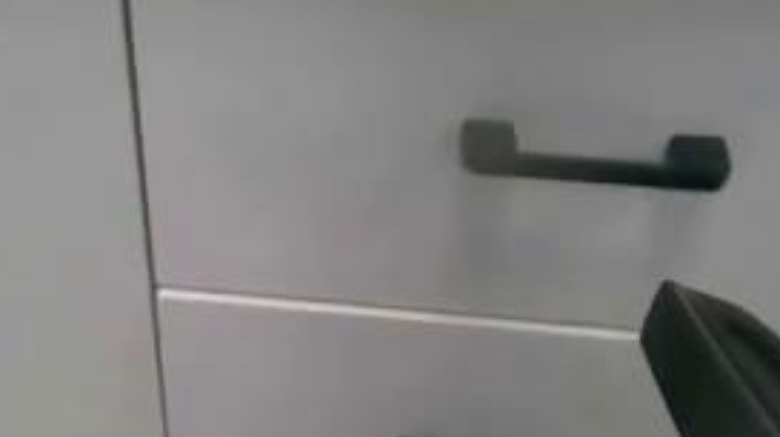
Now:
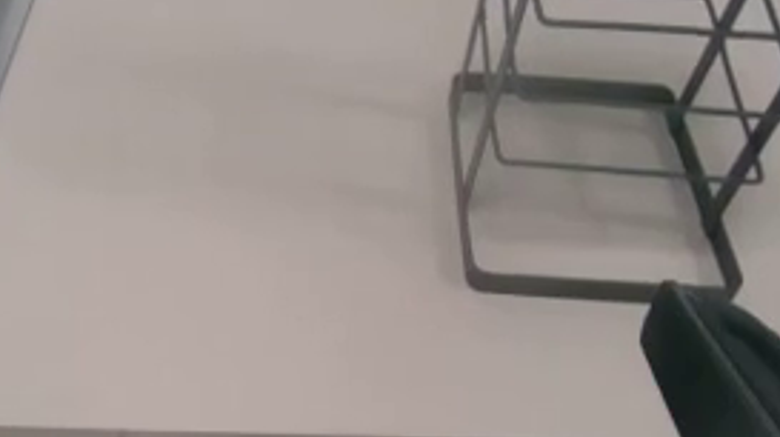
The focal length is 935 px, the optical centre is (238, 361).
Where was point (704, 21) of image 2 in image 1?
out of view
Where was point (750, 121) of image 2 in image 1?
out of view
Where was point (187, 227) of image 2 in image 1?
out of view
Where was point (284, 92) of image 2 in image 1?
out of view
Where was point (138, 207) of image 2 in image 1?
out of view
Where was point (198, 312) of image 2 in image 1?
out of view
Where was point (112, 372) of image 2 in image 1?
out of view
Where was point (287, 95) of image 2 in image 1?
out of view
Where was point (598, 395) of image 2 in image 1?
out of view
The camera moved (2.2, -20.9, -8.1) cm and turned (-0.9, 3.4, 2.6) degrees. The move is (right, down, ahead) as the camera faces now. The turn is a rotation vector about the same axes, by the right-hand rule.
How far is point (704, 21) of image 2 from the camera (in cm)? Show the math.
Same point in image 1: out of view, so can't triangulate
Depth by eye ≈ 56.3 cm
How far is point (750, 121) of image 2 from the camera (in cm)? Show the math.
Same point in image 1: out of view, so can't triangulate
Depth by eye ≈ 48.6 cm
